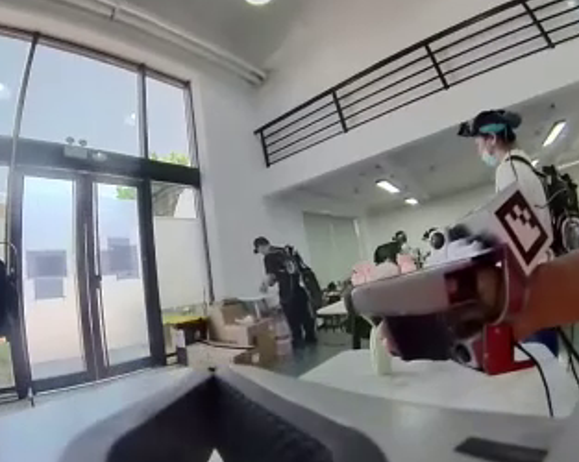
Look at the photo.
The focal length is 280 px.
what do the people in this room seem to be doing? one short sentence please they seem to be working at tables with head-worn gear, backpacks and hand-held devices, maybe recording demonstrations.
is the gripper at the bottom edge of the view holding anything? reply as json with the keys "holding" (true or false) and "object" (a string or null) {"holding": false, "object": null}
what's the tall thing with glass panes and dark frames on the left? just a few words glass double doors
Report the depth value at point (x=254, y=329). 2.74 m
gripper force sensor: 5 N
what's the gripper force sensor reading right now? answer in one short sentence the gripper force sensor reads 5 N.
